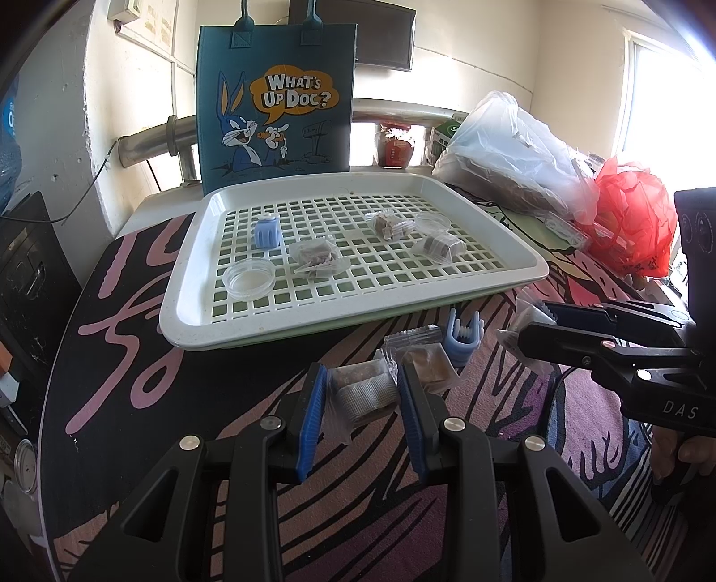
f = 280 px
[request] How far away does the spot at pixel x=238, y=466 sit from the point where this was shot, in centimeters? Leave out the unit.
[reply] 5.7
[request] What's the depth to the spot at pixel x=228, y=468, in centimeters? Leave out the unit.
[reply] 6.3
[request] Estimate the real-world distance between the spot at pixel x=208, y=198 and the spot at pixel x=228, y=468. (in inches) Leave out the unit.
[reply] 11.8
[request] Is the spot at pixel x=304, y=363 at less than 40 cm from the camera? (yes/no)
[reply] Yes.
